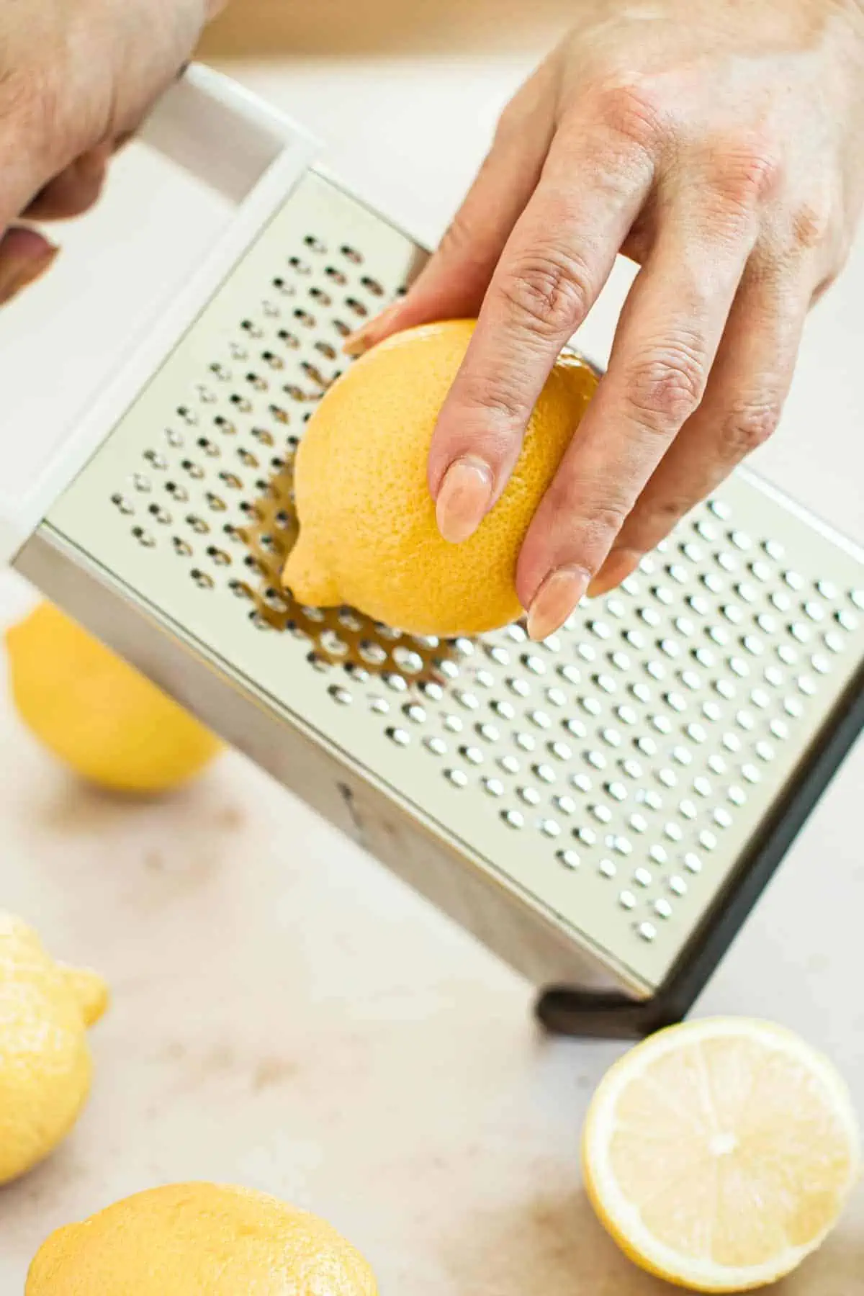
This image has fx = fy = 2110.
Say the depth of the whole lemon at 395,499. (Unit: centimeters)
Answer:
About 41.7 cm.
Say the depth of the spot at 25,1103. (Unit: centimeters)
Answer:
About 44.6 cm.
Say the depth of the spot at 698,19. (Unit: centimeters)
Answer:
About 44.4 cm.
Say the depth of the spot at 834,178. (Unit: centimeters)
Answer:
About 44.1 cm.
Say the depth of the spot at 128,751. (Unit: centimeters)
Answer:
About 52.8 cm.
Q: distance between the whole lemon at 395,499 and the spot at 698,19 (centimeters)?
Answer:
About 12.4 cm.
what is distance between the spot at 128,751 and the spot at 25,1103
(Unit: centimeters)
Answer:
About 10.9 cm.
